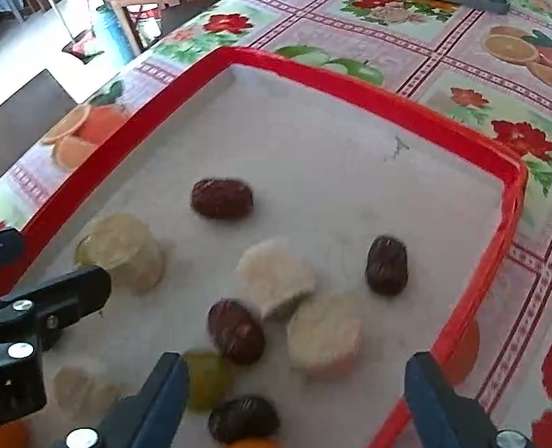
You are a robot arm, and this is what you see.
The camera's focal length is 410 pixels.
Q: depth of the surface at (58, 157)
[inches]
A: Close to 10.0 inches.
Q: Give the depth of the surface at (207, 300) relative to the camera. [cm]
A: 18.2 centimeters or so.
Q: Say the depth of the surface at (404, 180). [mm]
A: 198 millimeters or so.
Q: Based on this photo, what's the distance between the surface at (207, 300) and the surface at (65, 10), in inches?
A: Straight line: 130.3 inches.
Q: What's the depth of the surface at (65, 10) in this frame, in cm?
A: Depth: 252.7 centimeters.
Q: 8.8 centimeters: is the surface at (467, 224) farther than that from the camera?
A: yes
